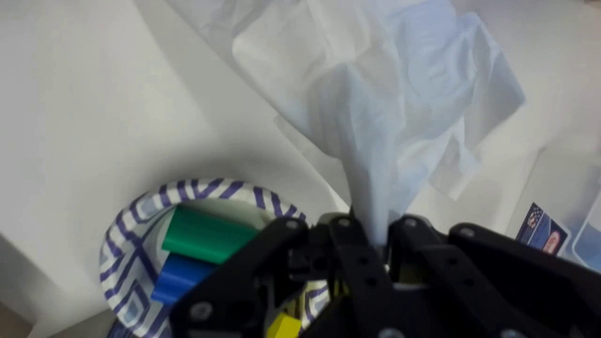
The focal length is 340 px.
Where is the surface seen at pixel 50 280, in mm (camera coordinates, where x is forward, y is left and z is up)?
(251, 185, -80)

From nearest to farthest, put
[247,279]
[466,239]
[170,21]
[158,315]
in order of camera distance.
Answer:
[247,279] < [466,239] < [170,21] < [158,315]

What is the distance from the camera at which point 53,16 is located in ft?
0.596

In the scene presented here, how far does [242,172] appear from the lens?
22.9 cm

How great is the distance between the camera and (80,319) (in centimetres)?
26.9

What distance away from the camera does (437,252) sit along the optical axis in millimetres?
100

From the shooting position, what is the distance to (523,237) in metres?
0.261

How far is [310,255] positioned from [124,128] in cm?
15.3

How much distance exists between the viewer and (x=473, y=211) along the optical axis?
0.832 ft

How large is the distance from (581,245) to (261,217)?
0.238m

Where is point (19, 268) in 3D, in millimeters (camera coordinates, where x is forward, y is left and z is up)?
(245, 201, -69)

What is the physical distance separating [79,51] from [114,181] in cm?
8.0

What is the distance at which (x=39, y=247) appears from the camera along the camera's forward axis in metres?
0.239

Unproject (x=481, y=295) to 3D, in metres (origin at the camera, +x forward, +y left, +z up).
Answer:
(0.080, -0.041, -0.029)

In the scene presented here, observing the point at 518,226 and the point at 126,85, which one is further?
the point at 518,226

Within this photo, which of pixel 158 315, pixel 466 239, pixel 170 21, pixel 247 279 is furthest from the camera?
pixel 158 315

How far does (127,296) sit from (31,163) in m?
0.102

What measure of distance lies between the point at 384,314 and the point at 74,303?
0.278m

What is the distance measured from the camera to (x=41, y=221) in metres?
0.231

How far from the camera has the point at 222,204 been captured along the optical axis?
0.753 feet

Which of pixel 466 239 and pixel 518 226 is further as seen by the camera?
pixel 518 226

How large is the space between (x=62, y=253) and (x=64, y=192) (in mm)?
51

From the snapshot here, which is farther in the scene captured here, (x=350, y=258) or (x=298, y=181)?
(x=298, y=181)
